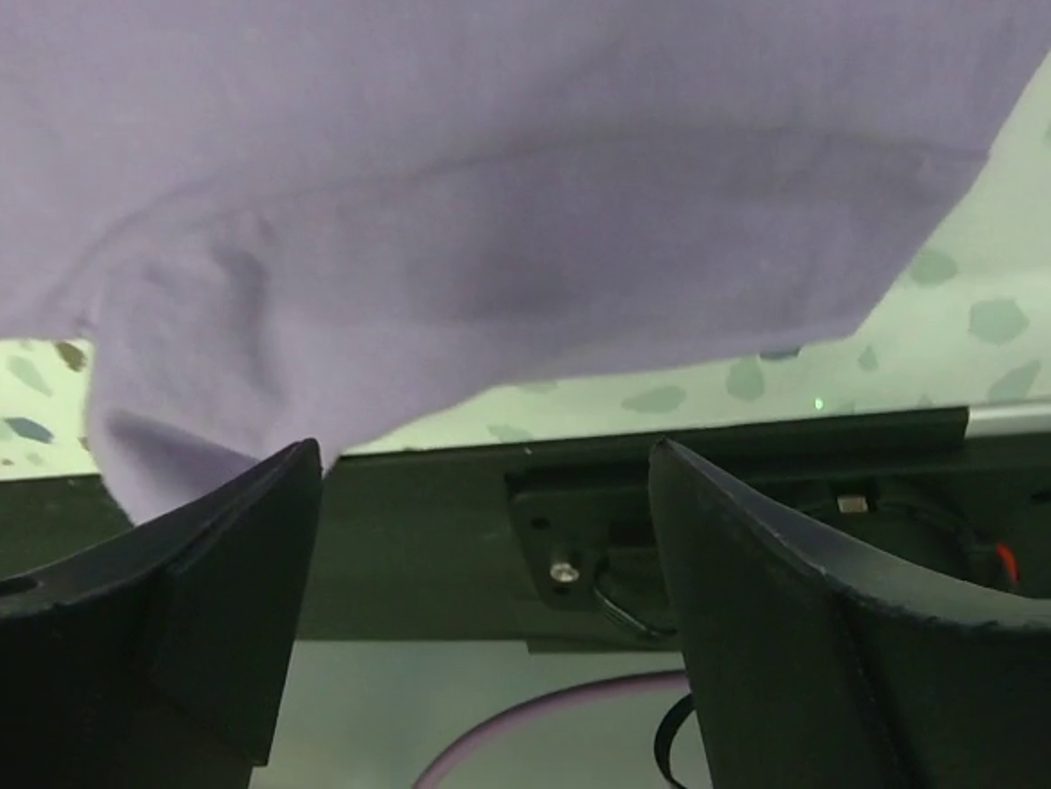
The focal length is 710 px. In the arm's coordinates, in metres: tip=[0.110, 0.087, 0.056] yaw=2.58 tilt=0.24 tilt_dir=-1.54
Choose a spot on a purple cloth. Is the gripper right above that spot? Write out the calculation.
Purple cloth: pixel (442, 178)
Spot straight below the gripper: (510, 321)
Error right in the image ≈ -0.015 m
Error up in the image ≈ 0.041 m
Image right, in the arm's axes = (cos(yaw), sin(yaw)) = (cos(2.58), sin(2.58)) = (-0.846, 0.533)
Image up, in the arm's axes = (-sin(yaw), cos(yaw)) = (-0.533, -0.846)
Move = error right × image right + error up × image up = -0.015 × (-0.846, 0.533) + 0.041 × (-0.533, -0.846) = (-0.009, -0.043) m
Goal = tip + move = (0.110, 0.087) + (-0.009, -0.043) = (0.101, 0.044) m
Distance to move = √((-0.009)² + (-0.043)²) = 0.044 m
Lined up (within 0.02 m)? 0.044 ≥ 0.02, so no
